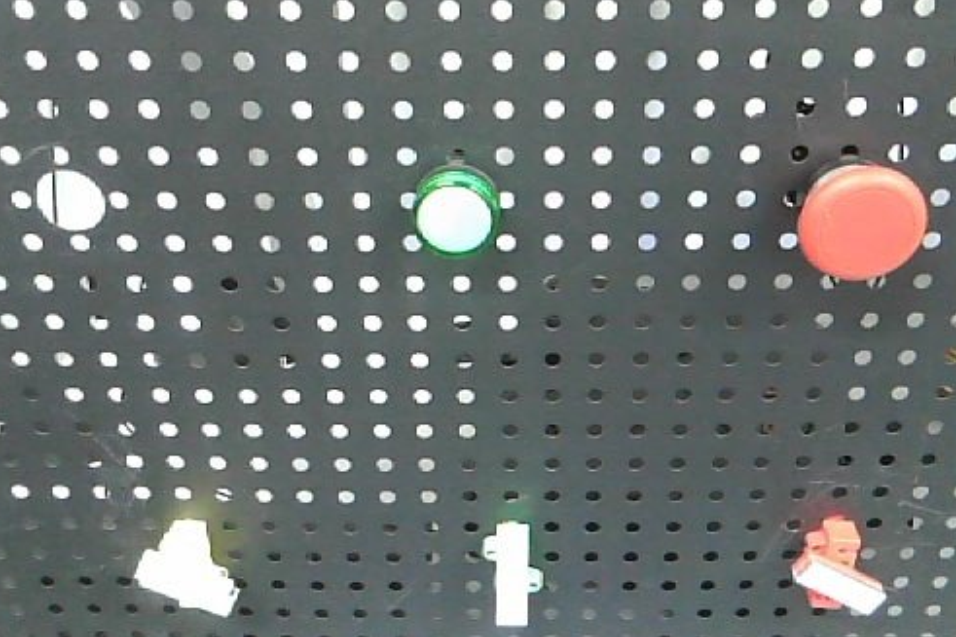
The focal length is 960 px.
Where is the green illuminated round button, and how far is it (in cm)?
(456, 209), 30.2 cm
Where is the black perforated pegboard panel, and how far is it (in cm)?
(384, 236), 32.0 cm
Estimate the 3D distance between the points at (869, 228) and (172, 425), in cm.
25.8
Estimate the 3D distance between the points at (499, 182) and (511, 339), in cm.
6.1
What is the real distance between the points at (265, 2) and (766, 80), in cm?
15.4
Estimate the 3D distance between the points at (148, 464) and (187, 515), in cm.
2.8
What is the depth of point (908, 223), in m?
0.295
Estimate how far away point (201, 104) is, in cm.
29.9
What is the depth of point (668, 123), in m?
0.302
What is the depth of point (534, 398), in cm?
35.0
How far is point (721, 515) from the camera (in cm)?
37.5
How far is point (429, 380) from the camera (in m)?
0.346
